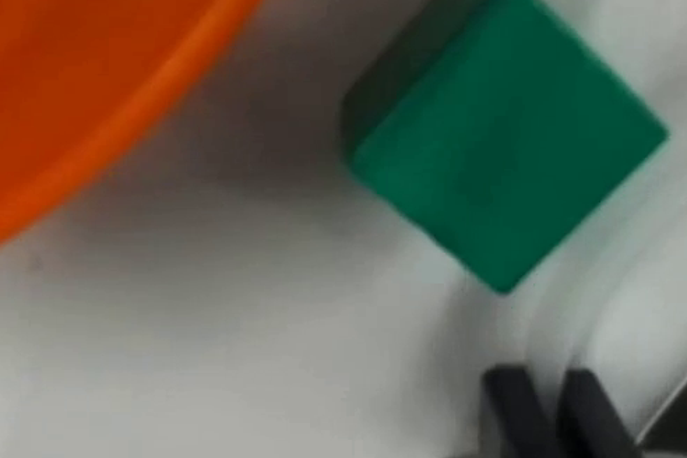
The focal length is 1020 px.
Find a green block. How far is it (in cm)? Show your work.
Location: (500, 129)
Edges: (406, 215), (577, 36)
Apparent size = √((577 − 406)² + (215 − 36)²) = 248 px
True size ≈ 2.9 cm
Distance from the camera = focal length × true size / apparent size = 1020 × 2.9 / 248 = 11.9 cm
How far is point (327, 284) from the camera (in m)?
0.165
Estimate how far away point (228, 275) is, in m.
0.165
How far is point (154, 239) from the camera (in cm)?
16.2
